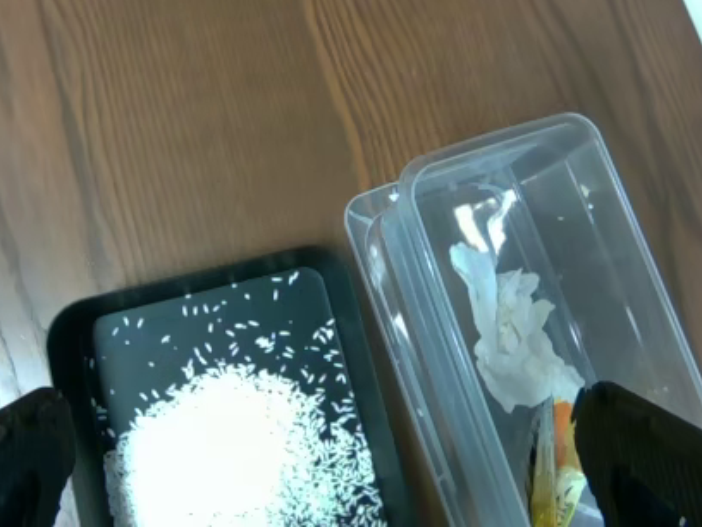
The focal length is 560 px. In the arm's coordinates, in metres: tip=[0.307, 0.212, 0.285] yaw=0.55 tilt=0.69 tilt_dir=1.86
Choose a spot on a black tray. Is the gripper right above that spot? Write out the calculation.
Black tray: pixel (78, 364)
Where the gripper would land: (228, 354)
Offset right in the image ≈ -0.097 m
Offset up in the image ≈ -0.006 m
Image right, in the arm's axes = (cos(yaw), sin(yaw)) = (cos(0.55), sin(0.55)) = (0.853, 0.523)
Image up, in the arm's axes = (-sin(yaw), cos(yaw)) = (-0.523, 0.853)
Move = offset right * image right + offset up * image up = -0.097 * (0.853, 0.523) + (-0.006) * (-0.523, 0.853) = (-0.080, -0.056) m
New position = tip + move = (0.307, 0.212) + (-0.080, -0.056) = (0.227, 0.156) m
Length of the move = sqrt((-0.080)^2 + (-0.056)^2) = 0.098 m
Lined up (within 0.02 m)? 0.098 >= 0.02, so no
